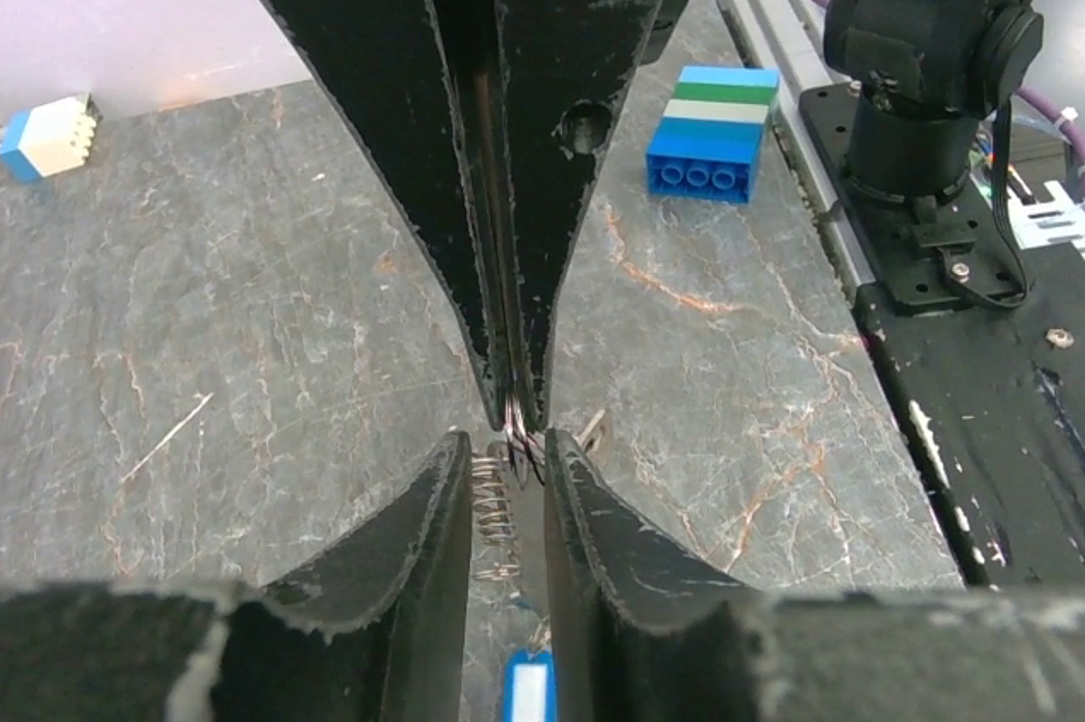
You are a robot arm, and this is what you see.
**If crop_x is updated from the blue tag at (527, 721)'s center x to the blue-green block at (713, 130)'s center x, does the crop move toward the left or right?**
right

**To tow the blue-green block at (713, 130) over to the blue tag at (527, 721), which way should the robot drag it, right or left?**
left

**A laser rangefinder at the camera fires one pulse that strikes both the blue tag at (527, 721) and the blue-green block at (713, 130). Does the reflection off the blue tag at (527, 721) come back earlier?**
yes

